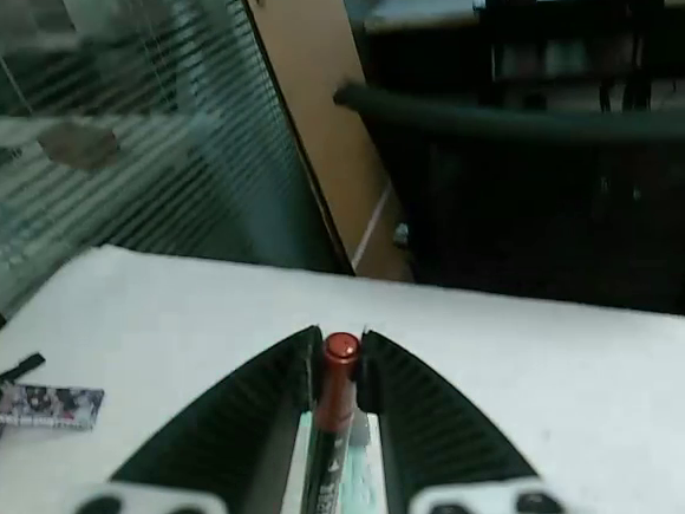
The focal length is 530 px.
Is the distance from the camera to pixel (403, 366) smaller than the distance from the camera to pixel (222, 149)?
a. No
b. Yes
b.
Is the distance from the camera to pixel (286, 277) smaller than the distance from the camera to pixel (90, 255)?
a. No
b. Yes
b.
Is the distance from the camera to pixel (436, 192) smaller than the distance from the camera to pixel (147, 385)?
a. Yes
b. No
b.
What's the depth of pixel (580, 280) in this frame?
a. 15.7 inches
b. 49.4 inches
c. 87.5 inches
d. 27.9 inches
d.
